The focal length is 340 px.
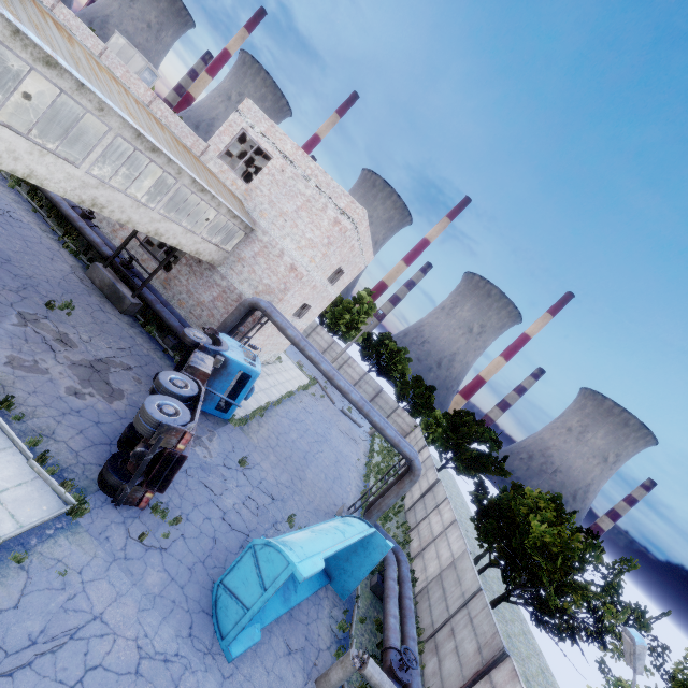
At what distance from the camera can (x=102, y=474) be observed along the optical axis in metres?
9.31

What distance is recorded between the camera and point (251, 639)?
9.02 metres

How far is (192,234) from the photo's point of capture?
15945 mm

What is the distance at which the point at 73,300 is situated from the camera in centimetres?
1486

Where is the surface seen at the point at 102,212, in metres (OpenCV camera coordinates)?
(-8.14, -4.44, 11.60)

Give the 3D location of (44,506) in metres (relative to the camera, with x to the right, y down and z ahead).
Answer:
(-6.89, 3.75, 7.91)

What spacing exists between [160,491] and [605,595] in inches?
799

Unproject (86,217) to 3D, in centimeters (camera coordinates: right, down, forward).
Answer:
(-1452, -713, 1941)

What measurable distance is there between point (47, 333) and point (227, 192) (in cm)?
986

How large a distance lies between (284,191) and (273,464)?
1468 cm

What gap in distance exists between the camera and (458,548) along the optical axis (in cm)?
1780

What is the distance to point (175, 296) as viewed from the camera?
66.0ft

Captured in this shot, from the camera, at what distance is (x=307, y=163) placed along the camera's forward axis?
1911 cm

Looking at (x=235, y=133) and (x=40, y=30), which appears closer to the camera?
(x=40, y=30)

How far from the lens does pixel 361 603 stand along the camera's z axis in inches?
549

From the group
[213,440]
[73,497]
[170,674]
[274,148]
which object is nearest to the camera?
[170,674]

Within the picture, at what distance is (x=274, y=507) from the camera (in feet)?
47.1

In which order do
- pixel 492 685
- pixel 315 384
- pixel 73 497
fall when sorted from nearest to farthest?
pixel 73 497 < pixel 492 685 < pixel 315 384

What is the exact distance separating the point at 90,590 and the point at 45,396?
578 centimetres

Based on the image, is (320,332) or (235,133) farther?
(320,332)

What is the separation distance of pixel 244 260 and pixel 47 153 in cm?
1073

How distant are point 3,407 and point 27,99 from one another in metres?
36.7

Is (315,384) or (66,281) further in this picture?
(315,384)
